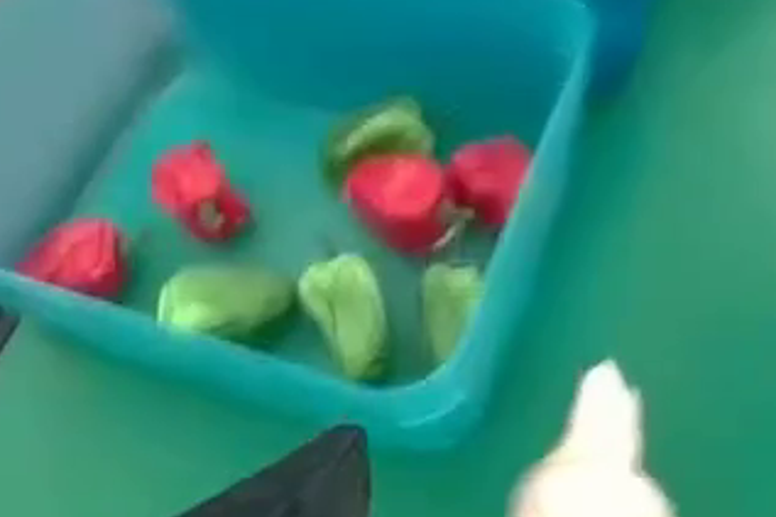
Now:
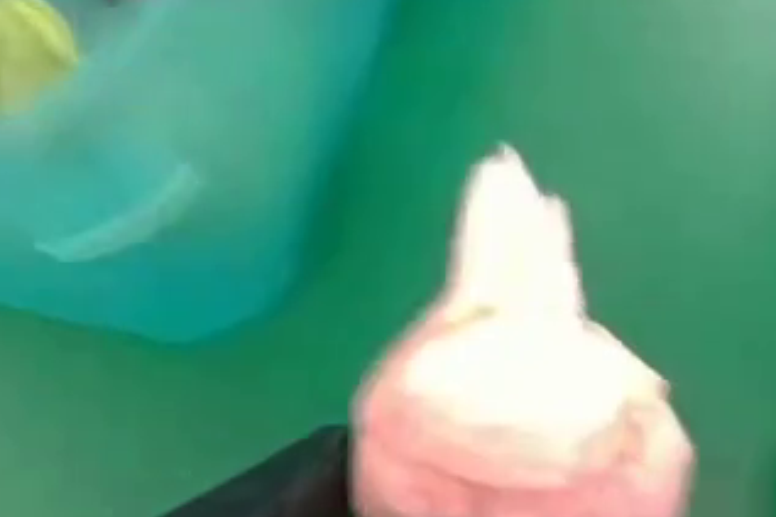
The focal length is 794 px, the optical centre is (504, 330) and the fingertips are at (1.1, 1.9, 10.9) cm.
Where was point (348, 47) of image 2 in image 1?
[511, 302]
